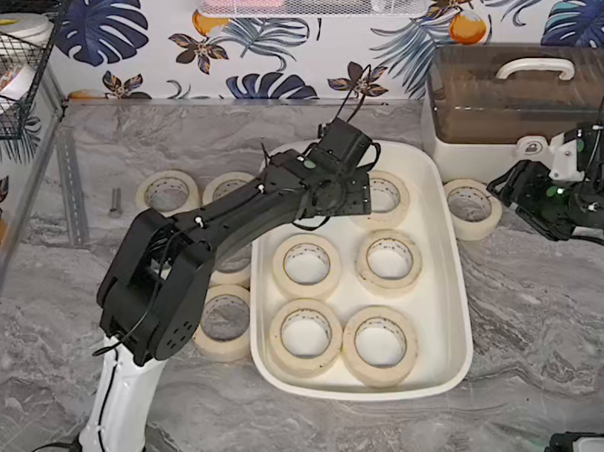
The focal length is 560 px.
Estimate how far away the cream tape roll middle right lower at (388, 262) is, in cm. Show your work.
Edge pixels: (365, 239), (412, 286)
Actual size ≈ 11.0 cm
Size in the image = √((412 - 365)² + (286 - 239)²) = 66 px
Depth = focal length · actual size / size in the image = 560 · 11.0 / 66 = 93.3 cm
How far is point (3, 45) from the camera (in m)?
0.818
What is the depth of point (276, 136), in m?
1.176
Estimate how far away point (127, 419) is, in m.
0.610
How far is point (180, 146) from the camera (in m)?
1.159
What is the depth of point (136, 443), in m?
0.655
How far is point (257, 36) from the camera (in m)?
1.140
